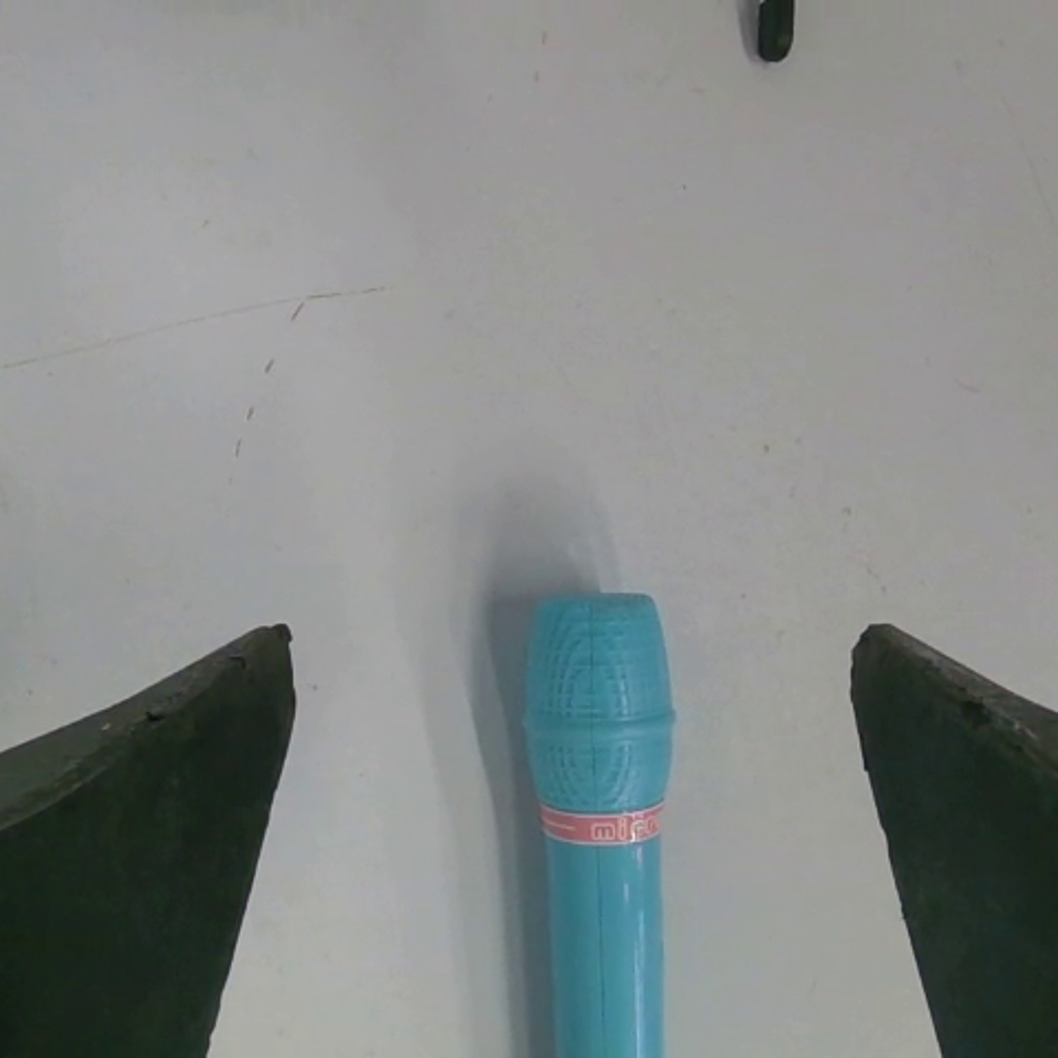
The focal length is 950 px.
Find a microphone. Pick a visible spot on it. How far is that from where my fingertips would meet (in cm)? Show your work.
Where the fingertips would meet: pixel (571, 652), depth ~ 14.9 cm
Microphone: pixel (598, 710), depth ~ 26.5 cm
Ahead = object depth - fingertip depth = 26.5 - 14.9 = 11.6 cm
Right of the fingertips ~ 0.6 cm
Down from the fingertips ~ 3.1 cm
Distance = sqrt(ahead**2 + right**2 + down**2) = sqrt(11.6**2 + 0.6**2 + 3.1**2) = 12.0 cm
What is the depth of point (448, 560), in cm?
30.0
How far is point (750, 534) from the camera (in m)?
0.329
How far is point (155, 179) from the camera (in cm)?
28.4
